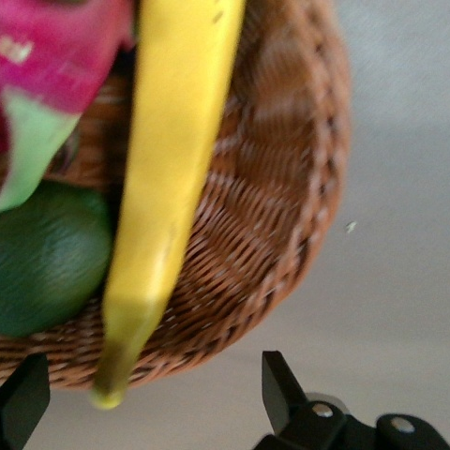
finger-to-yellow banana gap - 13.1 cm
